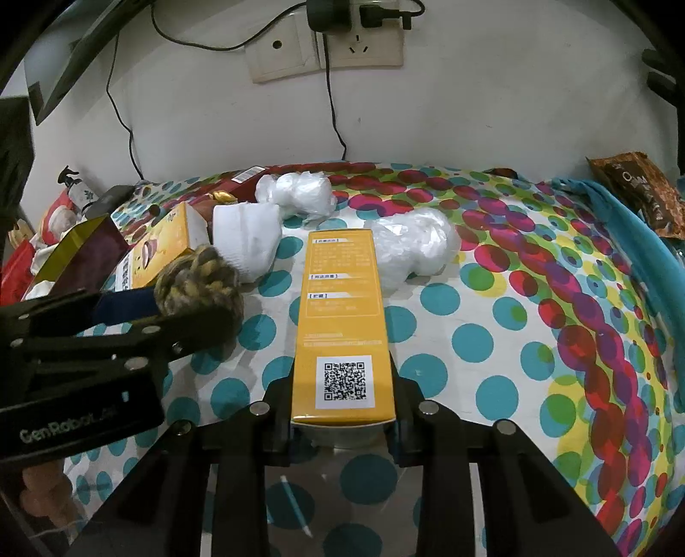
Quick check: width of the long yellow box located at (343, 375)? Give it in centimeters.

2.9 cm

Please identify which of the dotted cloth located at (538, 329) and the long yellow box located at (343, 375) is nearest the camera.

the long yellow box

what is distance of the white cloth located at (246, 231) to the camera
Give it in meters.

0.157 m

